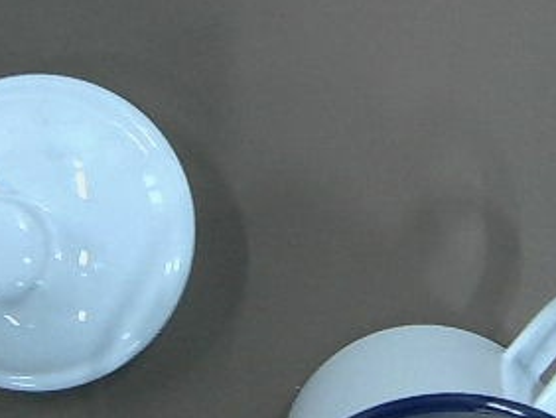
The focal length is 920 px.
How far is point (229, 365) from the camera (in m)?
0.318
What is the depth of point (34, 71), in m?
0.324
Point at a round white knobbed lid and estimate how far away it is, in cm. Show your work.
Pixel: (38, 209)
Edge pixels: (36, 75), (36, 389)
Span in the image = 389 - 75 = 314 px
Physical span ~ 10.4 cm
Distance from the camera = focal length * physical span / span in the image = 920 * 10.4 / 314 = 30.5 cm
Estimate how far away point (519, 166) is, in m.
0.313
